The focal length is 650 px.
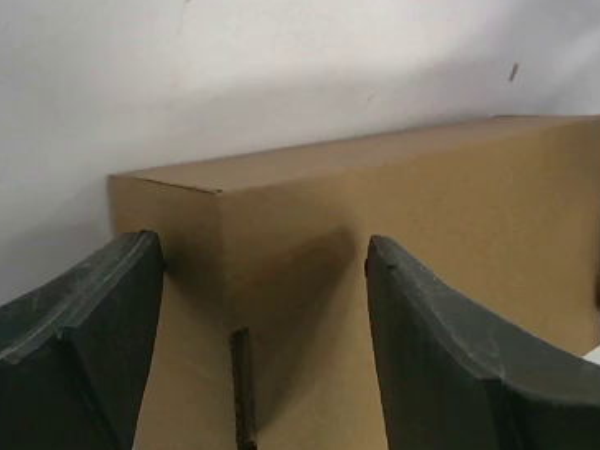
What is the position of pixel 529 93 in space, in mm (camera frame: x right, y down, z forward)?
(107, -62, 302)

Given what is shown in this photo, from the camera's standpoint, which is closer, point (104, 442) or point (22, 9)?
point (104, 442)

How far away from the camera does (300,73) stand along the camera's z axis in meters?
0.209

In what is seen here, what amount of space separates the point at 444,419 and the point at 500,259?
0.130m

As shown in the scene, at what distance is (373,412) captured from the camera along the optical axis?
16.7 centimetres

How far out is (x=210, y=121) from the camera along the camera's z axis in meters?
0.189

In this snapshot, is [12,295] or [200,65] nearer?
[12,295]

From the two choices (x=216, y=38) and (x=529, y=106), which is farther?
(x=529, y=106)

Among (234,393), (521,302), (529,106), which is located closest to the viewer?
(234,393)

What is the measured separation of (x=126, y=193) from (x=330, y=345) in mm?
63

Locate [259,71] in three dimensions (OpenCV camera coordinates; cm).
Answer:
(-1.3, -4.8, 19.8)

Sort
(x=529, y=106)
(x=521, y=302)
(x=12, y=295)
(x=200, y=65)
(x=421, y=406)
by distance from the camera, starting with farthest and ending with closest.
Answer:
(x=529, y=106), (x=521, y=302), (x=200, y=65), (x=12, y=295), (x=421, y=406)

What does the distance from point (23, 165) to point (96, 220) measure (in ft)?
0.079

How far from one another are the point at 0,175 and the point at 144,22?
0.055 meters

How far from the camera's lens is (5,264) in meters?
0.157

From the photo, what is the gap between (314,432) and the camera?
0.154m

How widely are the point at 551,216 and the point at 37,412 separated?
18.4 cm

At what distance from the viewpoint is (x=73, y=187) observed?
165 mm

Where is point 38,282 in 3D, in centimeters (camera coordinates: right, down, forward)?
(-6.6, 1.4, 16.4)

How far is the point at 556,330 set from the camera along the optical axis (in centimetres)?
23.4

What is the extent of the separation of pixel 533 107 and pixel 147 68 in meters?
0.202

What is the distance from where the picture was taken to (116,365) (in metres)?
0.113

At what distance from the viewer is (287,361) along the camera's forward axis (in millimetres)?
145
